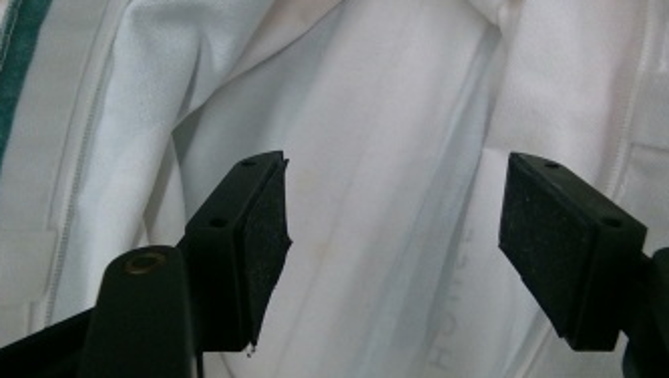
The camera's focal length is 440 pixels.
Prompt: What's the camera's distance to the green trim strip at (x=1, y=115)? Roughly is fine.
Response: 15 centimeters

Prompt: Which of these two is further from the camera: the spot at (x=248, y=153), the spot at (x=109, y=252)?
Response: the spot at (x=248, y=153)

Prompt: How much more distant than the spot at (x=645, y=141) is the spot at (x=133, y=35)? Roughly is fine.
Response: 3 centimeters

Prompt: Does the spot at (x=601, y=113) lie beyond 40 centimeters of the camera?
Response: no

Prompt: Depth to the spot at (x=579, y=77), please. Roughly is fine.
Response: 15 centimeters

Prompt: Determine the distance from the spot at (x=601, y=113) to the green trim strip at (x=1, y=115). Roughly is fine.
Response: 20 centimeters

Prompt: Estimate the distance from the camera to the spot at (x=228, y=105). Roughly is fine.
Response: 21 centimeters

